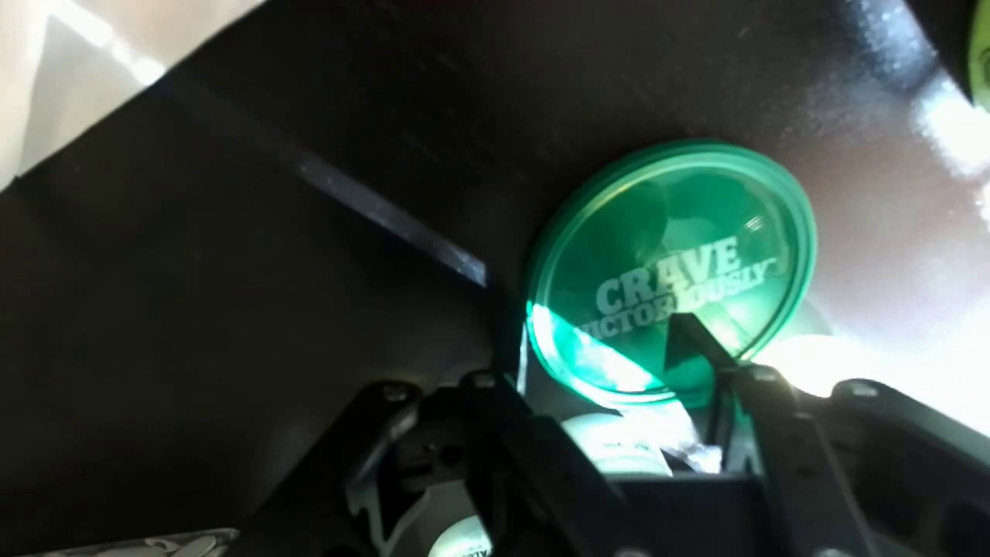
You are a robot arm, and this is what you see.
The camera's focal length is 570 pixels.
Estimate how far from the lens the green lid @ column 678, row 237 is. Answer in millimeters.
158 mm.

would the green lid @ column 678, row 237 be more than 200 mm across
No.

